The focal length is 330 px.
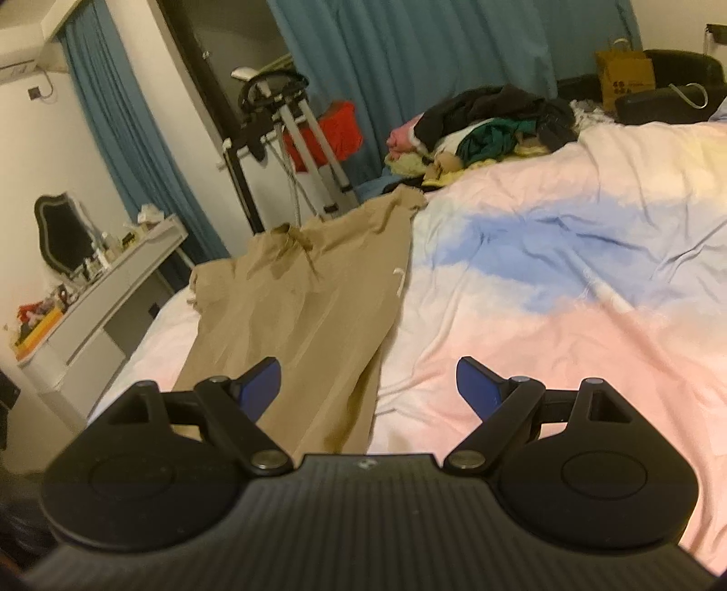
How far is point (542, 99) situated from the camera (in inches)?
38.08

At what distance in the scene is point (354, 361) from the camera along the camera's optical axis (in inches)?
12.94

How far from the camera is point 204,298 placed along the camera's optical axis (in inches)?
22.70

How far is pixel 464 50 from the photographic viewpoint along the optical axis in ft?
3.935

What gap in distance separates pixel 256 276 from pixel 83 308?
103.0 centimetres

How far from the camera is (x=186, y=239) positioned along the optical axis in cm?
176.8

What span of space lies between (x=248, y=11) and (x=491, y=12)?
1.245 m

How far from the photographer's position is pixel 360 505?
0.150 feet

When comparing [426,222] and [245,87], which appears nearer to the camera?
[426,222]

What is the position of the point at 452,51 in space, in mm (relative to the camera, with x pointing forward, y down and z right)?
(1212, -1010, 373)

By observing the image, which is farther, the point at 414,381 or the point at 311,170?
the point at 311,170

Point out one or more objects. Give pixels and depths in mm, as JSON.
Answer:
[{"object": "teal curtain", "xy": [409, 59], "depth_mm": 1261}]

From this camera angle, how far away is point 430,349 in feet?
1.043

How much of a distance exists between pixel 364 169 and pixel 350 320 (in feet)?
4.023

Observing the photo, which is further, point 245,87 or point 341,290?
point 245,87

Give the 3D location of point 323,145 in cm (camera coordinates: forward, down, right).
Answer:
(118.4, -50.0, -16.7)

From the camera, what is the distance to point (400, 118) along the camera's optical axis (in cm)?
140.3

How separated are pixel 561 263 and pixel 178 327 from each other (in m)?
0.632
